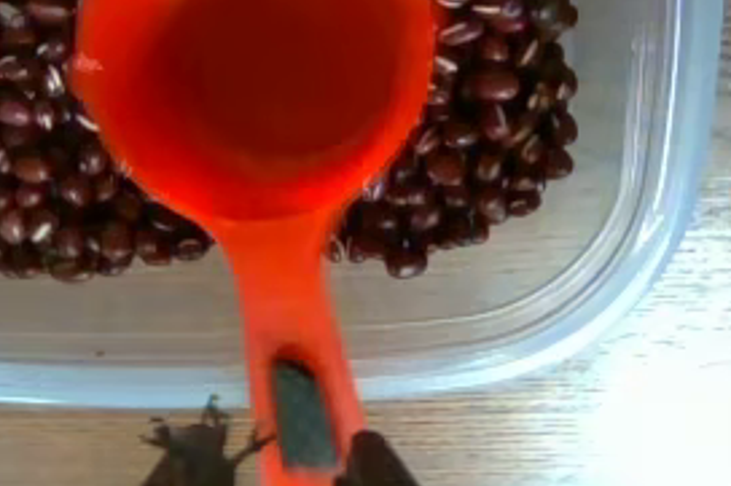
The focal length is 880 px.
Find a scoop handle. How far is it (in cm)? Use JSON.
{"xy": [283, 304], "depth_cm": 14.3}
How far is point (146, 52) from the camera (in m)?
0.15
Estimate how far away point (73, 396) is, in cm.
15.5
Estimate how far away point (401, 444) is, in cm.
25.0
